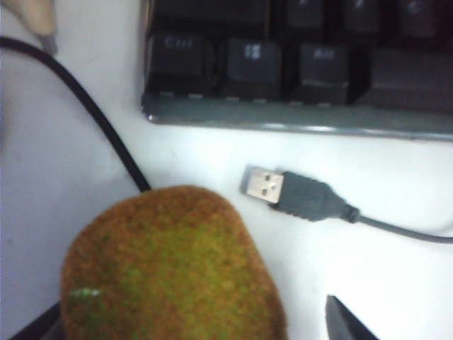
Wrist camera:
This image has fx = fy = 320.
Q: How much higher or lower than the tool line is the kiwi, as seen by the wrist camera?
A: In the wrist view, the vertical jog that puts the tool tip in line with the kiwi is 2.1 centimetres up.
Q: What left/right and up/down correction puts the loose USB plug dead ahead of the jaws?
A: To center the loose USB plug on the tool axis, the gripper moves 2.8 centimetres right and 1.2 centimetres up.
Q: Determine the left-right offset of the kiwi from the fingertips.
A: The TCP must translate sideways to align with the kiwi, by 0.6 centimetres left.
